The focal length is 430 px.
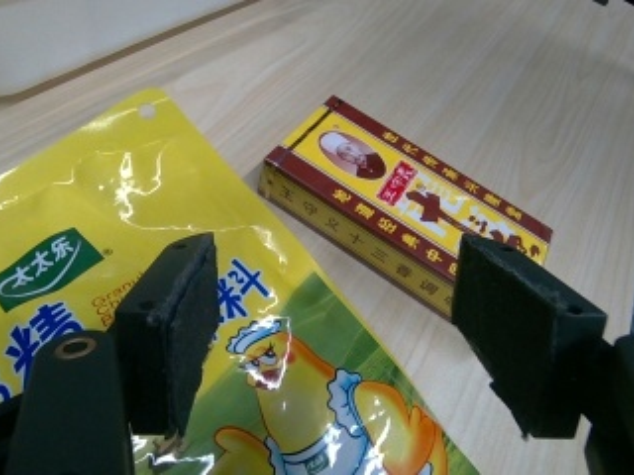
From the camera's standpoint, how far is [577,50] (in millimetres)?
357

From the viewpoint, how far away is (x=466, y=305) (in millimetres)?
98

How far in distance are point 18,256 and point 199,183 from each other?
0.220 feet

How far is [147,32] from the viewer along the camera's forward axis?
8.34 inches

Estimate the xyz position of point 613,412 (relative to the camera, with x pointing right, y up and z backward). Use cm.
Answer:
(4.4, -2.6, -6.6)

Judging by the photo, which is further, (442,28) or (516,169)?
(442,28)

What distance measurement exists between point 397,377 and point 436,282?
4.3cm

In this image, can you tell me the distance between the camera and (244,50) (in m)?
0.249

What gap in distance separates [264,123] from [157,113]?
0.207 ft

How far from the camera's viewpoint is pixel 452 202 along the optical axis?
7.46 inches

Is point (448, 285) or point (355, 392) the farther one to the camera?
point (448, 285)

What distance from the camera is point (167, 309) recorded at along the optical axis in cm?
6.9

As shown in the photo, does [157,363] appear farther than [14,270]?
No

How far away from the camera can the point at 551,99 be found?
30.6 cm

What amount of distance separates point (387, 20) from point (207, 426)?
0.957 feet

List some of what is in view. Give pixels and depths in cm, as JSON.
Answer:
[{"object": "flat red-and-yellow carton", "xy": [405, 202], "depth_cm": 18.3}, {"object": "crinkled yellow foil packet", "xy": [18, 287], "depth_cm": 13.3}]

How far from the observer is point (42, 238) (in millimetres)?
144

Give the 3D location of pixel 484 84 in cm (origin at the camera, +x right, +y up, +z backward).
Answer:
(11.3, 10.4, -29.5)
